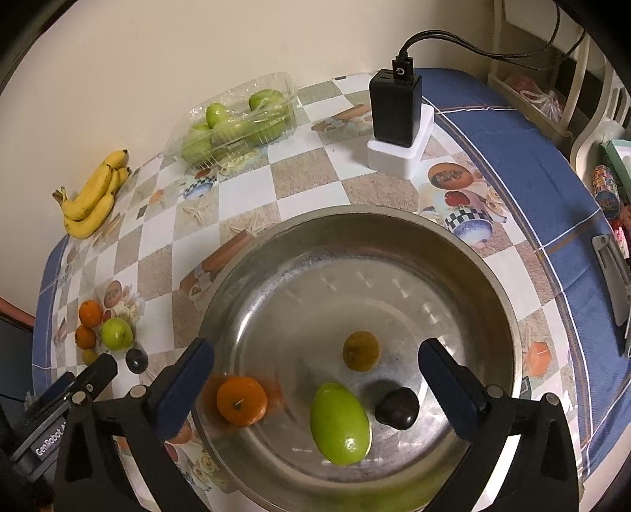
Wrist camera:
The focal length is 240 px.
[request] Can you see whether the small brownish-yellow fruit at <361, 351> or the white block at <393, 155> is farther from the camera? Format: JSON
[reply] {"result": "white block"}
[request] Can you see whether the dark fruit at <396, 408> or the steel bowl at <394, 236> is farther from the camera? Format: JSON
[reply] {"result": "steel bowl"}
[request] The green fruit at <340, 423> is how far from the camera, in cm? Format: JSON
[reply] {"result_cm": 12.0}
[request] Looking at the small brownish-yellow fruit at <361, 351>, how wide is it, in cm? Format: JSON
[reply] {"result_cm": 2.5}
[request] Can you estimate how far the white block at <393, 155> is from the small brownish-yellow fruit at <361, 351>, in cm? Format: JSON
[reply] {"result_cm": 17.1}
